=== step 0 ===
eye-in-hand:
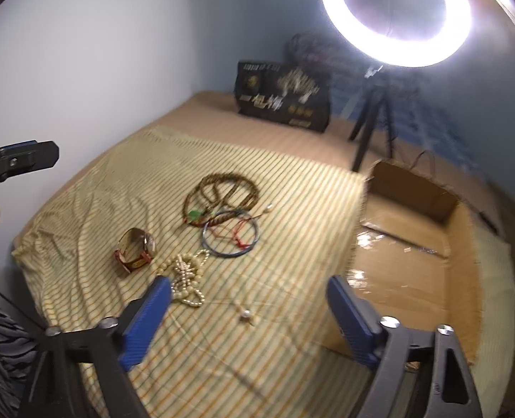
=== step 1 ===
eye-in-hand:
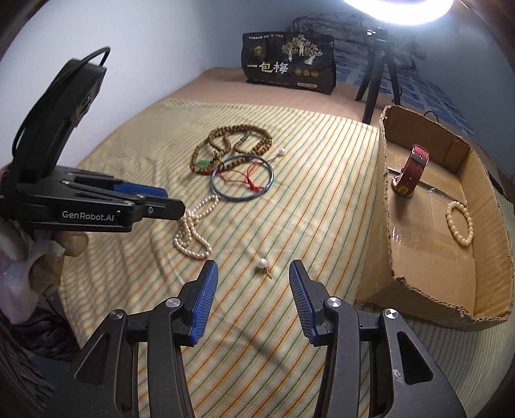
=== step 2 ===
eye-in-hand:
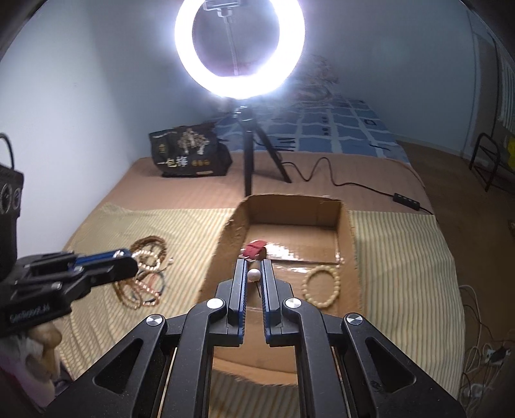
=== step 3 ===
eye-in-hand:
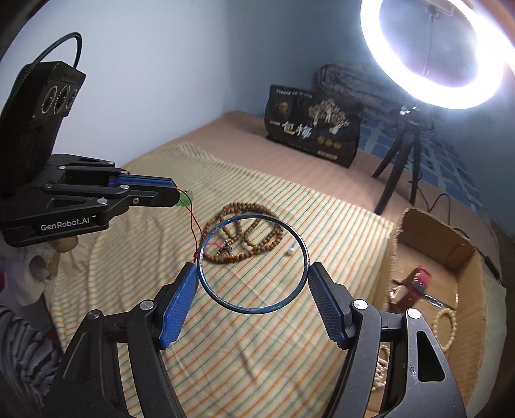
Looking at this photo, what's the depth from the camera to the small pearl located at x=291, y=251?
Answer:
around 24 cm
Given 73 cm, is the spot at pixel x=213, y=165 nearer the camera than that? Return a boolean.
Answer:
true
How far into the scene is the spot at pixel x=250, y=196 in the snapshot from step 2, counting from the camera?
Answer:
around 33 cm
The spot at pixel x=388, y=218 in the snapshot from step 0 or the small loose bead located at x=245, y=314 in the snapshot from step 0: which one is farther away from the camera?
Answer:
the spot at pixel x=388, y=218 in the snapshot from step 0
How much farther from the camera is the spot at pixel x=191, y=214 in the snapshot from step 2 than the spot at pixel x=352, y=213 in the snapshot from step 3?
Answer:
12 cm
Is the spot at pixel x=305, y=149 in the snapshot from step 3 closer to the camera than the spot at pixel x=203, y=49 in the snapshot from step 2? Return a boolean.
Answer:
false
